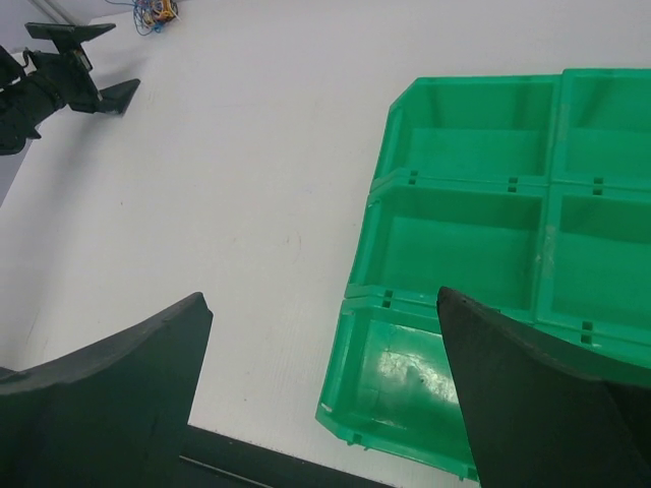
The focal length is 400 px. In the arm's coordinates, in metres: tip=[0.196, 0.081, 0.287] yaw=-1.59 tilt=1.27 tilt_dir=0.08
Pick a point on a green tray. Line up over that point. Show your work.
Green tray: at (510, 198)
Where the gripper would land: (413, 363)
Offset right in the picture ≈ 0.104 m
Offset up in the picture ≈ 0.132 m
Picture right, in the arm's axes = (cos(yaw), sin(yaw)) = (cos(-1.59), sin(-1.59)) = (-0.019, -1.000)
Picture up, in the arm's axes = (-sin(yaw), cos(yaw)) = (1.000, -0.019)
Move = offset right × picture right + offset up × picture up = 0.104 × (-0.019, -1.000) + 0.132 × (1.000, -0.019) = (0.130, -0.107) m
New position = tip + move = (0.196, 0.081) + (0.130, -0.107) = (0.326, -0.026) m
Length of the move = √(0.130² + (-0.107)²) = 0.168 m
Lined up already (within 0.02 m)? 0.168 ≥ 0.02, so no
